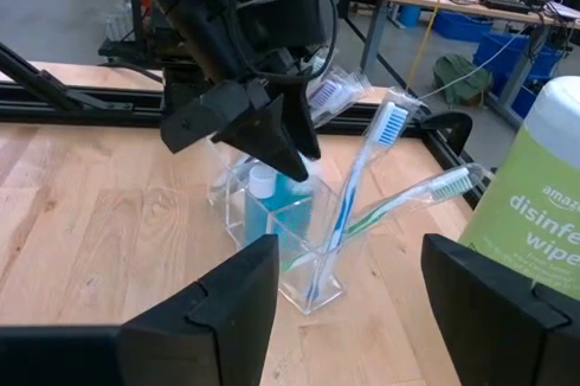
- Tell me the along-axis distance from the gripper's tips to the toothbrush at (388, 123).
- 15.3 cm ahead.
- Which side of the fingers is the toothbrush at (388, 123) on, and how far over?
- 3.9 cm right, approximately.
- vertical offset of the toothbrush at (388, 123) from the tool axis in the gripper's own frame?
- Should be 0.4 cm up.
